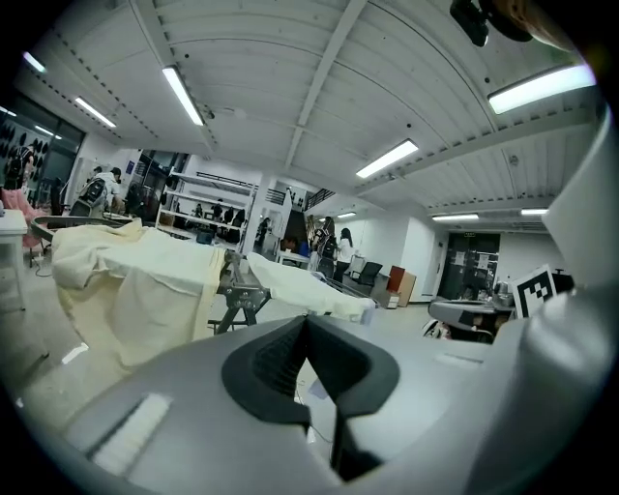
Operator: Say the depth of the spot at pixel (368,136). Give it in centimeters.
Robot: 185.9cm
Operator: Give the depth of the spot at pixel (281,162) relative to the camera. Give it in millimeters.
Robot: 3342mm
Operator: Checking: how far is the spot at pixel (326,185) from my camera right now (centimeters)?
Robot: 368.6cm
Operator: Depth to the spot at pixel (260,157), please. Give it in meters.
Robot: 3.206m
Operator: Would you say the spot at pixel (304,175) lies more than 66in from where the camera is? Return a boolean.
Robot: true
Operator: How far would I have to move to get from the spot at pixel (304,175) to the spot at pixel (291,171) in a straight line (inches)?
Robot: 13.1in
